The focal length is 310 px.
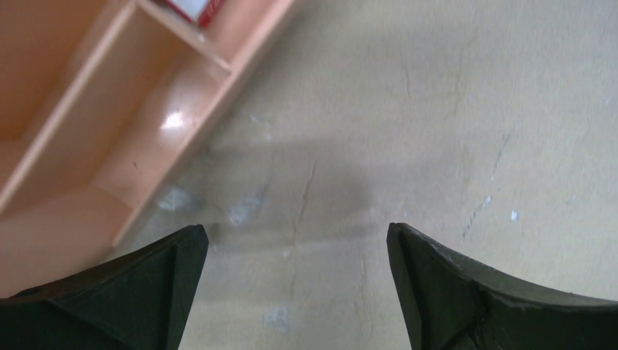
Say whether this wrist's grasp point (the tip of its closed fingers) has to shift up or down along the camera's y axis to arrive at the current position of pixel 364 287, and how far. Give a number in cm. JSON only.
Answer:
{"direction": "down", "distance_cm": 3.9}

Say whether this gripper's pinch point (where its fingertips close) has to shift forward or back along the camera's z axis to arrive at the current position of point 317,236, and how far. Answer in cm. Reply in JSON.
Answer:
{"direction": "forward", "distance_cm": 2.4}

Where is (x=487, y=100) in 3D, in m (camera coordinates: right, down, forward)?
(0.093, -0.041, 0.166)

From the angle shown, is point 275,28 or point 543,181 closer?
point 275,28

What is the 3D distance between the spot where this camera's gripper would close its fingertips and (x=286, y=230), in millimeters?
23

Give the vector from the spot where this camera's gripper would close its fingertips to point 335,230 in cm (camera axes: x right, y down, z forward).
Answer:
(2.0, 0.4, 2.4)

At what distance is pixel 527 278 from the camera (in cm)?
19.5

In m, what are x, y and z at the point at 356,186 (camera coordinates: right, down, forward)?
(0.023, 0.004, 0.168)

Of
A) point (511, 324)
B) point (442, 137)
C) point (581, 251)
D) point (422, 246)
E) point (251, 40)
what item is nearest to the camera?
point (511, 324)

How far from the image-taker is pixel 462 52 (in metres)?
0.159

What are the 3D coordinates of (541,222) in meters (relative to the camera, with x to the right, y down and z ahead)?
(0.138, 0.026, 0.187)

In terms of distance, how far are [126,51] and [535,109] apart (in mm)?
199

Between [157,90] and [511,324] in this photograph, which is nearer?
[511,324]

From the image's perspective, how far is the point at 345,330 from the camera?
0.188 meters

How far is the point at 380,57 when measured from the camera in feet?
0.507

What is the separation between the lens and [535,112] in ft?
0.560

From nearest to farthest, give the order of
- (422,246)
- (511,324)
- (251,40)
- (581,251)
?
(511,324), (422,246), (251,40), (581,251)

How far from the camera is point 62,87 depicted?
5.23 inches

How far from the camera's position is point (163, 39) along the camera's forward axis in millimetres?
131

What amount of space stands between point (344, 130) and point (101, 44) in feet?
0.347

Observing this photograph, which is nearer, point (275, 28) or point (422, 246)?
point (422, 246)

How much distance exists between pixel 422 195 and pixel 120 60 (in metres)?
0.154

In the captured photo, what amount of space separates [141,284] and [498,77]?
0.610ft

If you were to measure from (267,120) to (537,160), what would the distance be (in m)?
0.154

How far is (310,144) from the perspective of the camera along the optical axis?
0.160 m

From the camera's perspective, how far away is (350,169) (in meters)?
0.166

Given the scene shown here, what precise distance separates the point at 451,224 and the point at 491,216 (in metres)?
0.025
